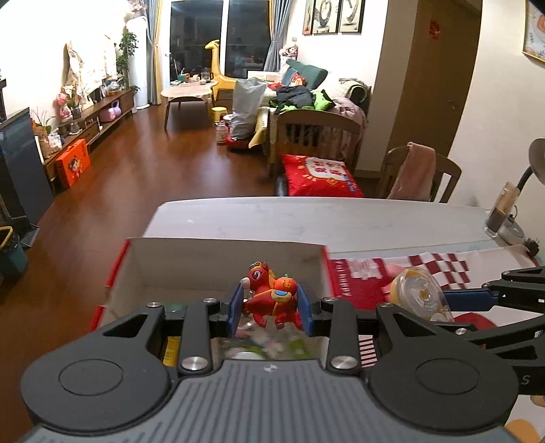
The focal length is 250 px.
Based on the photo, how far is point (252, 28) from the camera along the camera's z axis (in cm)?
355.6

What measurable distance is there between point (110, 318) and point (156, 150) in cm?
264.2

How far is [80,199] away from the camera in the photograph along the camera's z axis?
5.742ft

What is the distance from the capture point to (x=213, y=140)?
8.981ft

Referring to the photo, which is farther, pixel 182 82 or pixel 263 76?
pixel 263 76

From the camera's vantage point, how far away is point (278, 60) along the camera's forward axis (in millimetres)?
3972

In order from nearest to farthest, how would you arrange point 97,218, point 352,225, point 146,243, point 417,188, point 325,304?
point 325,304 < point 146,243 < point 352,225 < point 417,188 < point 97,218

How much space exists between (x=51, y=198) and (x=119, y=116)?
6.313 ft

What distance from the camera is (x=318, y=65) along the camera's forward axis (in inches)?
115.43

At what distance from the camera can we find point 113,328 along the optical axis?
0.071 meters

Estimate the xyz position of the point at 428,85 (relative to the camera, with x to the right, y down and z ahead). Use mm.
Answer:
(1480, -1329, 1763)

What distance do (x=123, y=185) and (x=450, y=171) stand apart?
2365mm

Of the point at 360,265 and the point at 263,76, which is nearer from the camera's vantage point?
the point at 360,265

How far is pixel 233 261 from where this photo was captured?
359 mm

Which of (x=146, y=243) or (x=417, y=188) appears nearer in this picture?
(x=146, y=243)

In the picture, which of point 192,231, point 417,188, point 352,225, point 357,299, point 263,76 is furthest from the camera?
point 263,76

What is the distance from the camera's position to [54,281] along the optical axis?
44.37 inches

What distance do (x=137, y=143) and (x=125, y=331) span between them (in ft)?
10.391

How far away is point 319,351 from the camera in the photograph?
1.033ft

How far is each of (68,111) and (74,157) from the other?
73.7cm

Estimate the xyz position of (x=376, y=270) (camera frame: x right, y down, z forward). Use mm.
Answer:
(207, 83, 459)

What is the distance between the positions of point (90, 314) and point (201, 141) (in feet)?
7.184

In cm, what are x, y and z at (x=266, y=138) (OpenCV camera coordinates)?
(-2.3, -73.4, 201.4)
